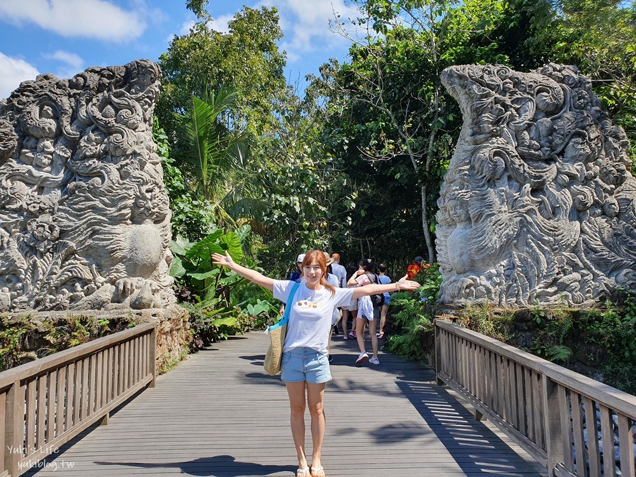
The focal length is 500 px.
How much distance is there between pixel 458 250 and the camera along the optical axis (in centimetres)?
693

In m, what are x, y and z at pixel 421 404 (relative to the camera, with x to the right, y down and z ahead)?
(1.18, 1.88, 5.68)

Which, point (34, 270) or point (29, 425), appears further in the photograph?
point (34, 270)

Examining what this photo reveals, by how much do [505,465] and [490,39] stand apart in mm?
11796

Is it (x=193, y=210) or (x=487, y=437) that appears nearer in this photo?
(x=487, y=437)

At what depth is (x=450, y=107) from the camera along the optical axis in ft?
43.7

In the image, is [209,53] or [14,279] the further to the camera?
[209,53]

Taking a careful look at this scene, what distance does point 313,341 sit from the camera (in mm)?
3598

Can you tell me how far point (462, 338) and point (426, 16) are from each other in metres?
10.3

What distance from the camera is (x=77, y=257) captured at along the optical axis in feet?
22.3

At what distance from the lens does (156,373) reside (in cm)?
688

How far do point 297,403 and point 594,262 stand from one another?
17.6 feet

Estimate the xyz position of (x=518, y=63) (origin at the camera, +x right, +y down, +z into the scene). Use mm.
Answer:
(5253, -4587, 13062)

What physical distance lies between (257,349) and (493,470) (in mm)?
6261

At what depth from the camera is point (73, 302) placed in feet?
22.1

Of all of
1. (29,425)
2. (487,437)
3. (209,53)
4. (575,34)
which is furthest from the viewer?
(209,53)

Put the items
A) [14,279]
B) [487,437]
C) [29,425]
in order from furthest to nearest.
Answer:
1. [14,279]
2. [487,437]
3. [29,425]

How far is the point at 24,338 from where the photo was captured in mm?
6418

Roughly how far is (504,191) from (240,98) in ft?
40.8

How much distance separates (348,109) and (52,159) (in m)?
10.5

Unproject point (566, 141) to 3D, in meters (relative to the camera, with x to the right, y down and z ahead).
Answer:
(3.63, -1.42, 7.30)

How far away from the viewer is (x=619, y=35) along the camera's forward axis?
9.52 metres

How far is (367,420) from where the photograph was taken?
509cm
